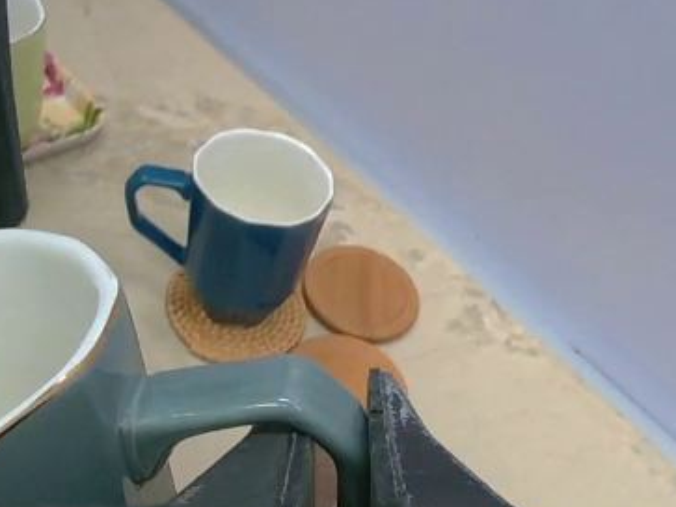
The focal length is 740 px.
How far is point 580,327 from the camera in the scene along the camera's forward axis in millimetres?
592

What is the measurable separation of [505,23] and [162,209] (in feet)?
0.95

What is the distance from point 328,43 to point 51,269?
57.1cm

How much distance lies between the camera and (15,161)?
204 mm

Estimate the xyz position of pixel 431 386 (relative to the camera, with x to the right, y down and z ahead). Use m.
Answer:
(0.066, 0.095, 0.515)

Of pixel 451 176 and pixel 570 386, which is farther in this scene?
pixel 451 176

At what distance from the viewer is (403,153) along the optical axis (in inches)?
25.90

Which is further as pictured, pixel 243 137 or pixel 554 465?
pixel 554 465

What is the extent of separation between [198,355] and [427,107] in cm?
28.9

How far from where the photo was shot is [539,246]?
59.2 cm

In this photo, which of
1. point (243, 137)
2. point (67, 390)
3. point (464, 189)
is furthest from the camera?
point (464, 189)

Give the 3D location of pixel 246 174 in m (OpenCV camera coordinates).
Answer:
(-0.057, -0.049, 0.465)

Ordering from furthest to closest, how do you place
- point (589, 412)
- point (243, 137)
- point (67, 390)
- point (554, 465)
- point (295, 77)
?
point (295, 77), point (589, 412), point (554, 465), point (243, 137), point (67, 390)

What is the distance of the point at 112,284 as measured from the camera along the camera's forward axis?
0.12 m

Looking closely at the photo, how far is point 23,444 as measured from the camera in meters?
0.10

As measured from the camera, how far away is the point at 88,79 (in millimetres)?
640

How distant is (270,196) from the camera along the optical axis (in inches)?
18.63

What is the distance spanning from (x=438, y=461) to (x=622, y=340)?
1.711ft

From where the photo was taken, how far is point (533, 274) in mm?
607

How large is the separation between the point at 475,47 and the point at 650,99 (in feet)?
0.46

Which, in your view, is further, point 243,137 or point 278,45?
point 278,45

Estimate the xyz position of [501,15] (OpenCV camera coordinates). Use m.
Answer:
(0.119, -0.172, 0.542)

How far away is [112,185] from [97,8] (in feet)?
0.80
